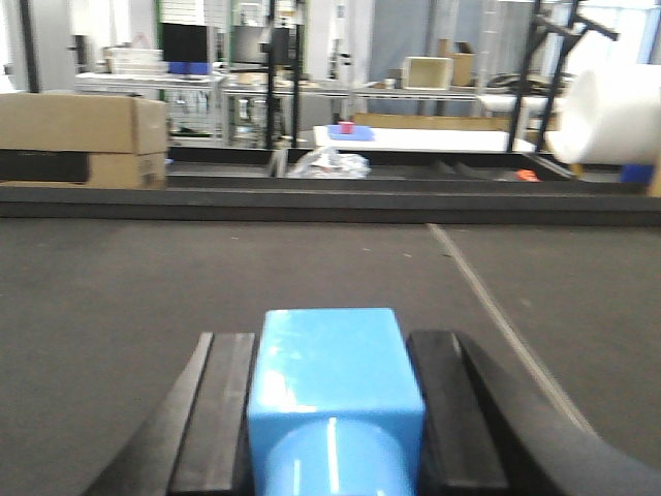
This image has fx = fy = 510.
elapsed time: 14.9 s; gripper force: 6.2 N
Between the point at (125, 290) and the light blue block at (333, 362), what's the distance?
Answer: approximately 87.8 centimetres
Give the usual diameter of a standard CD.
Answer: 12 centimetres
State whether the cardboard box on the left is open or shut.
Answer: Shut
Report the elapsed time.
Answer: The elapsed time is 14.9 s.
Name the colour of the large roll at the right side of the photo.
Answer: The large roll is white.
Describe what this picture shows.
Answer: A gripper holds a light blue block above a dark surface, with a cardboard box, a large white roll and cluttered tables in the background.
